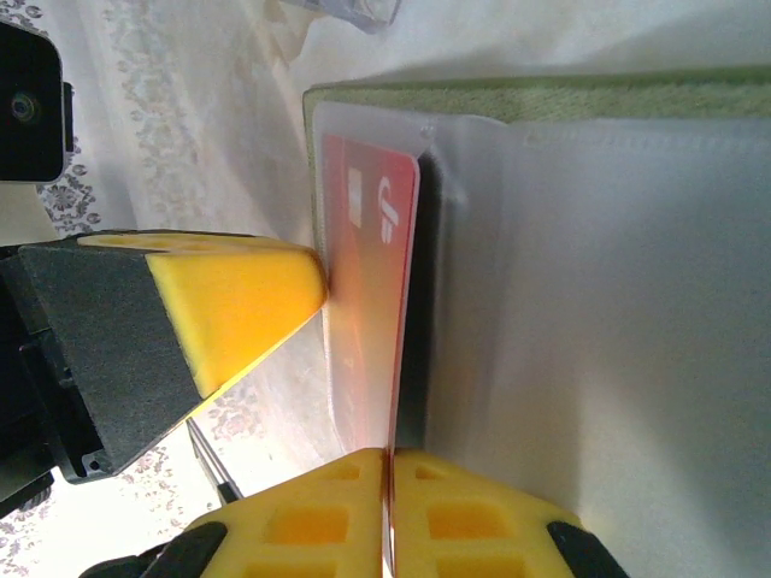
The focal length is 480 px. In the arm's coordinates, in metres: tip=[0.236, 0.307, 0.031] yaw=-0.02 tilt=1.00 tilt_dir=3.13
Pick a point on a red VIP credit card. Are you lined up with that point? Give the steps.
Red VIP credit card: pixel (370, 181)
Spot straight below the gripper: (448, 443)
Offset right in the picture ≈ -0.021 m
Offset up in the picture ≈ 0.053 m
Picture right, in the arm's axes = (cos(yaw), sin(yaw)) = (cos(-0.02), sin(-0.02)) = (1.000, -0.020)
Picture up, in the arm's axes = (-sin(yaw), cos(yaw)) = (0.020, 1.000)
Move = offset right × picture right + offset up × picture up = -0.021 × (1.000, -0.020) + 0.053 × (0.020, 1.000) = (-0.020, 0.053) m
Goal = tip + move = (0.236, 0.307) + (-0.020, 0.053) = (0.216, 0.360) m
Length of the move = √((-0.020)² + 0.053²) = 0.057 m
Lined up (within 0.02 m)? 0.057 ≥ 0.02, so no
